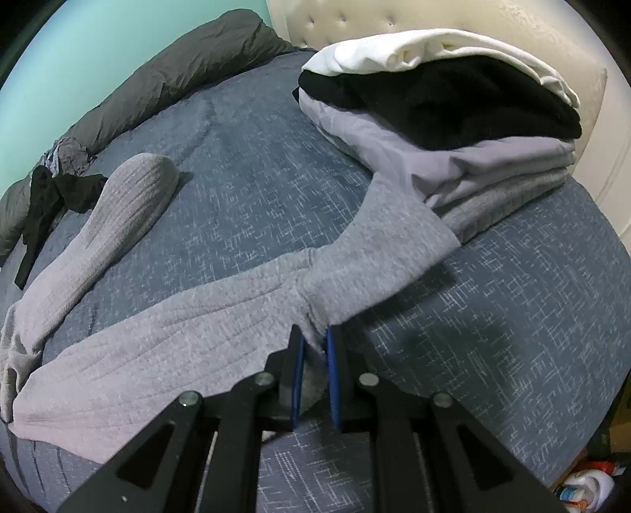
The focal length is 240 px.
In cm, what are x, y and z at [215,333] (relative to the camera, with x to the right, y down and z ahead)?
(-7.4, 4.6, 16.6)

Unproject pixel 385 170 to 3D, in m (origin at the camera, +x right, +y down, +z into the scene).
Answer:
(0.047, -0.068, 0.148)

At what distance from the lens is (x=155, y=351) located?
167mm

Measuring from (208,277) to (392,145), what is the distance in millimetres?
194

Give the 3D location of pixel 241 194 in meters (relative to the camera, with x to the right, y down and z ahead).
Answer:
(-0.088, -0.091, 0.267)

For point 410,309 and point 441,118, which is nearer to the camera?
point 441,118

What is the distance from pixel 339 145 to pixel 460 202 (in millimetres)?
168

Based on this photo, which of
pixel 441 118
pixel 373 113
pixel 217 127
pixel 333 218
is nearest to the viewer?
pixel 441 118

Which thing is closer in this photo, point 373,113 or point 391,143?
point 391,143

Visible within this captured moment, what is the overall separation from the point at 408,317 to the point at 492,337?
6.6 centimetres

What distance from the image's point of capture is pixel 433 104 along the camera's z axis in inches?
3.89

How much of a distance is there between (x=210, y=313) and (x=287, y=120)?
1.110 ft

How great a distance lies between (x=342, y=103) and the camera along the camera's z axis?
194 millimetres

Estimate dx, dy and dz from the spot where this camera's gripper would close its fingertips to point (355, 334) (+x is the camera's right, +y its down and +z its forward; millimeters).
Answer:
(26, 5, 27)

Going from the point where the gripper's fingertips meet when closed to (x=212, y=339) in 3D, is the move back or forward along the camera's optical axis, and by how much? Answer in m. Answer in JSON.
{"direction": "forward", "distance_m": 0.035}

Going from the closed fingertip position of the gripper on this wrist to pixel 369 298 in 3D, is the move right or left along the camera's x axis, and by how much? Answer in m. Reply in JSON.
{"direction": "right", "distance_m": 0.028}

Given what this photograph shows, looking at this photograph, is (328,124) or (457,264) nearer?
(457,264)

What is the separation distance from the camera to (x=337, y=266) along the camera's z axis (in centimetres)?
13.8

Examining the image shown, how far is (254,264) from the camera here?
0.691 feet

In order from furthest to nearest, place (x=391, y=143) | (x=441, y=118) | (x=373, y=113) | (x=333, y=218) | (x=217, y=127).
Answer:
(x=217, y=127) → (x=333, y=218) → (x=373, y=113) → (x=391, y=143) → (x=441, y=118)

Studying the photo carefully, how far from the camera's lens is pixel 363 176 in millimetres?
236

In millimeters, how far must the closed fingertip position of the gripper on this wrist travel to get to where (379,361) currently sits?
47

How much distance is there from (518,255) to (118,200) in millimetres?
476

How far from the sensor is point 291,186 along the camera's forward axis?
25.2 centimetres

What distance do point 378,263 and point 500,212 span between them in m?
0.14

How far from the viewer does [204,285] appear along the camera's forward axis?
18.6cm

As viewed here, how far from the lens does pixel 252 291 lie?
179 millimetres
